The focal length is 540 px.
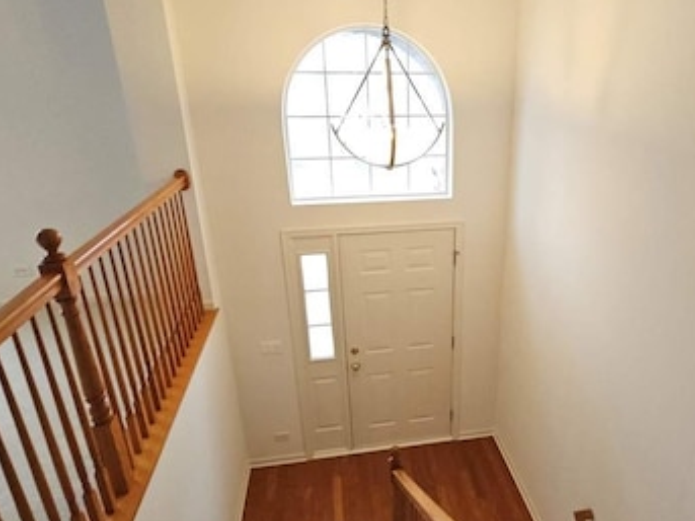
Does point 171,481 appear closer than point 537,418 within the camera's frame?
Yes

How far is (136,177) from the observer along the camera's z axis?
4082mm

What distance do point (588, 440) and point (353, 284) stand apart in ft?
6.90

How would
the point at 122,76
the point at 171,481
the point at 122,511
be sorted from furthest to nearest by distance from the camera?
1. the point at 122,76
2. the point at 171,481
3. the point at 122,511

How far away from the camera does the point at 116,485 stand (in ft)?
6.98

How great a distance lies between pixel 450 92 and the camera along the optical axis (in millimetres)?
3817

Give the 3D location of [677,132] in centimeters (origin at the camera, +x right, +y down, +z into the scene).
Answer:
(132, -51, 198)

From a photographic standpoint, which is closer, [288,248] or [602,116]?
[602,116]

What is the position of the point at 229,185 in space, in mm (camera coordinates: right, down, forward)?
(-773, -507, 3974)

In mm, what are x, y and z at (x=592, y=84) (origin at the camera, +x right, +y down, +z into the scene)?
(1303, -923, 2700)

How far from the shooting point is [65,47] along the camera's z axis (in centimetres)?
390

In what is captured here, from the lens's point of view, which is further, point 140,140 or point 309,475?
point 309,475

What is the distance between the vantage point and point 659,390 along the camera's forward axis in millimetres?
2133

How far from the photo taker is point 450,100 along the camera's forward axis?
12.6 ft

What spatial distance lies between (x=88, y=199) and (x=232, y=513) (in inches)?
96.6

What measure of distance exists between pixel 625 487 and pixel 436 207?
2356 mm

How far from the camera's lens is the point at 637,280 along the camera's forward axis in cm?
231

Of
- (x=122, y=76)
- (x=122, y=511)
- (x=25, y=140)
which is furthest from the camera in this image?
(x=25, y=140)

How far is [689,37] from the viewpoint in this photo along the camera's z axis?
1.90m

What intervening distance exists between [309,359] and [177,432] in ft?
5.88

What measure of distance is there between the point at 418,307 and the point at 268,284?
120 centimetres

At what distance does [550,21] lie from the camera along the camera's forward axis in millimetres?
3196

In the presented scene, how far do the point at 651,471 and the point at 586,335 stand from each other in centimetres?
86
